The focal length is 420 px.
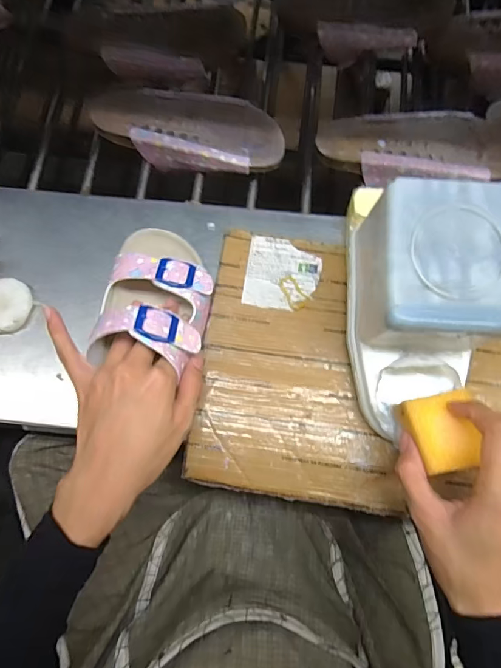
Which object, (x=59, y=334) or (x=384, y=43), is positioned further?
(x=384, y=43)

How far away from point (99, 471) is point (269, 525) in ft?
0.894

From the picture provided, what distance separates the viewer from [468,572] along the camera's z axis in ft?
0.854

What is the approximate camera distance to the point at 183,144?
1.514 ft

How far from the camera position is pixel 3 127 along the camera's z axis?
0.514 metres

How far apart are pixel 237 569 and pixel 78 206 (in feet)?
1.412

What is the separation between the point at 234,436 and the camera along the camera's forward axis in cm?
36.2

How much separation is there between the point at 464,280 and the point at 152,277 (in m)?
0.243

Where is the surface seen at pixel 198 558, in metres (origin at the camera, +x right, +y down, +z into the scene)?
(-0.057, 0.247, 0.451)

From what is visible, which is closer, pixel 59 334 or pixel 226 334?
pixel 59 334

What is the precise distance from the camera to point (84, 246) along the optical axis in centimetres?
42.2

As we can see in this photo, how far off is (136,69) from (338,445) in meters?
0.494

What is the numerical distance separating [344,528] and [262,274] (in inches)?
11.76

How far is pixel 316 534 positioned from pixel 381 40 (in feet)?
1.980

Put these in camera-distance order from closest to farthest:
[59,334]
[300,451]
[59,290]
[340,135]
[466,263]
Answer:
1. [466,263]
2. [59,334]
3. [300,451]
4. [59,290]
5. [340,135]

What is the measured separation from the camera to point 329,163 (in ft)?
1.559

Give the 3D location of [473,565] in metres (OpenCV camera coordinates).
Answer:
(0.142, 0.147, 0.259)

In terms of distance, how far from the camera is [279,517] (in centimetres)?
49.4

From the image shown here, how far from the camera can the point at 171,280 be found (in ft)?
1.184

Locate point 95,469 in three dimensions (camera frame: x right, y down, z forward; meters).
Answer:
(-0.108, 0.094, 0.286)

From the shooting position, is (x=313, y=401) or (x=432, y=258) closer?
(x=432, y=258)

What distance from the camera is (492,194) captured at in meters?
0.291

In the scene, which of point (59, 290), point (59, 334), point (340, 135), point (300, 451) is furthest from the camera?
point (340, 135)
